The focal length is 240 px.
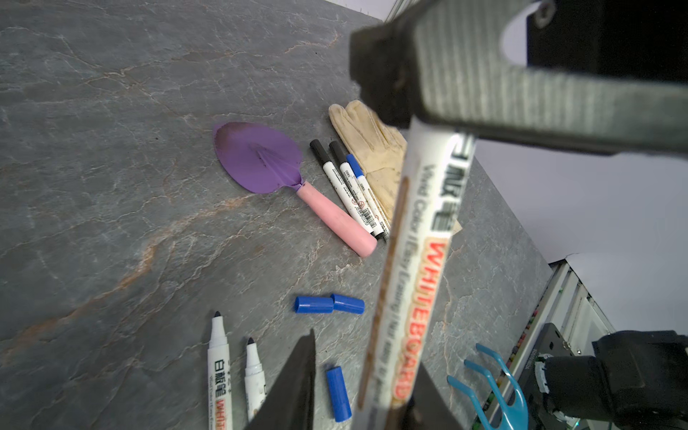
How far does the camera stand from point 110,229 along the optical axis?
7.14 inches

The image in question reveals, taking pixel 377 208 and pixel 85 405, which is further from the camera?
pixel 377 208

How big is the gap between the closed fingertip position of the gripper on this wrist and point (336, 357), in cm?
14.4

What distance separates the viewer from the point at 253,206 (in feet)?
0.80

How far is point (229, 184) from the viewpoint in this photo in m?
0.24

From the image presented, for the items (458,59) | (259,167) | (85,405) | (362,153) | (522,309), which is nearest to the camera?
(458,59)

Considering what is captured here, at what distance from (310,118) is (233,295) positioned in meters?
0.24

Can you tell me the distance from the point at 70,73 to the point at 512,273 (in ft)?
1.98

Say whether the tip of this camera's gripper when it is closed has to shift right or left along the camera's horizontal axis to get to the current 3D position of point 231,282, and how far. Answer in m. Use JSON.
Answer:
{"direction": "left", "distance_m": 0.099}

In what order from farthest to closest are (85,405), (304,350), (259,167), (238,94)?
(238,94), (259,167), (85,405), (304,350)

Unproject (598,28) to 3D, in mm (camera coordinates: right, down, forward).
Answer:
(65, -44, 63)

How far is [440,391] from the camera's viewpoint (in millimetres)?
252

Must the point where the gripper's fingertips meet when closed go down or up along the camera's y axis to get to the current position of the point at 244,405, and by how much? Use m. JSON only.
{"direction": "down", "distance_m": 0.079}

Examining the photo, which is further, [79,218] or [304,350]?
[79,218]

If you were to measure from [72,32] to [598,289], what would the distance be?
2.990 ft

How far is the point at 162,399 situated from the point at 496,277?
42.4cm

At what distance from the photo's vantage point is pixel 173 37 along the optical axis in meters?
0.29

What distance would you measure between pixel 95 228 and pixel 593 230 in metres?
0.76

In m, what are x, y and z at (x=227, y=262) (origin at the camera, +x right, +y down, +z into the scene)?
(-0.105, 0.041, 0.209)

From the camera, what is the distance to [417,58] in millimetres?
38

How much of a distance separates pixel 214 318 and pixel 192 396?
0.05 metres

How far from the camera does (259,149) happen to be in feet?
0.81

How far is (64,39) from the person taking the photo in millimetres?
226

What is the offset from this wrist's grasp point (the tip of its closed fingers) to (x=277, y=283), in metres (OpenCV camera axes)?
(-0.064, 0.010, 0.128)

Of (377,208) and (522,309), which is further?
(522,309)

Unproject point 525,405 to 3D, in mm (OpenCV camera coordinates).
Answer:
(195, 201, 267)

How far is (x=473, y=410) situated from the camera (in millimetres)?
262
